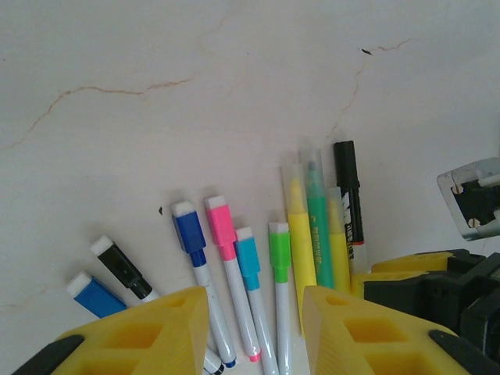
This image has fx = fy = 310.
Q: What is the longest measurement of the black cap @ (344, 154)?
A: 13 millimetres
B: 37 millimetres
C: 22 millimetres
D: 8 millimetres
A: B
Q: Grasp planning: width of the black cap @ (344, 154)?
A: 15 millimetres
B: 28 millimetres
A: A
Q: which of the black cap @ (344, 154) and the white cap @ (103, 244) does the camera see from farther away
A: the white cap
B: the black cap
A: B
